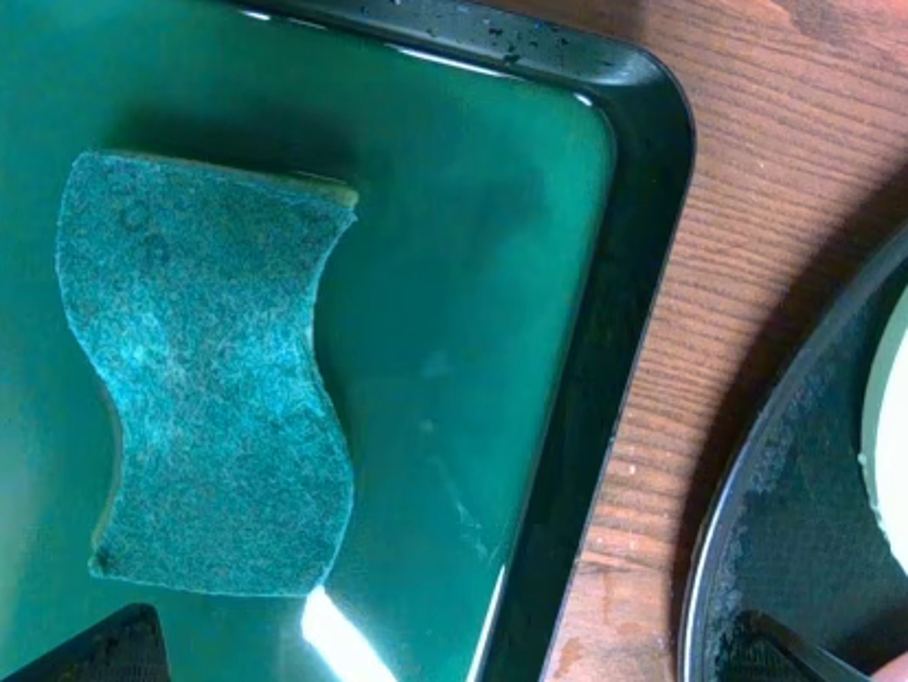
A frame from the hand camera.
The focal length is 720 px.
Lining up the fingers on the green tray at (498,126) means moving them 16mm right and 52mm up.
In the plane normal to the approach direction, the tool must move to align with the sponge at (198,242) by 58mm left and 30mm up.
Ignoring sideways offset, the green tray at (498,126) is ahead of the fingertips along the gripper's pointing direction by 143mm.
